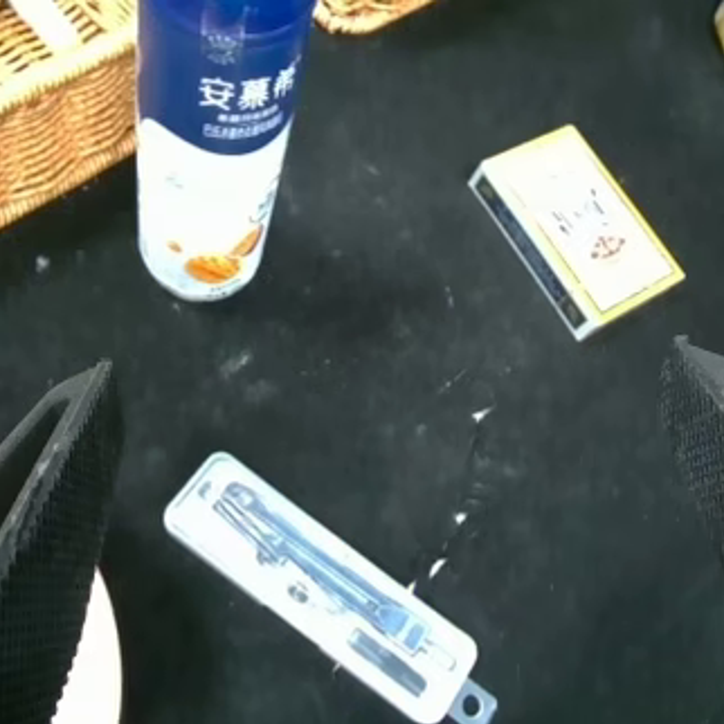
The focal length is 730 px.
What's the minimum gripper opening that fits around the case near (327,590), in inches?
1.4 in
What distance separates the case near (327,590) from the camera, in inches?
10.5 in
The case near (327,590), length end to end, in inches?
5.0 in
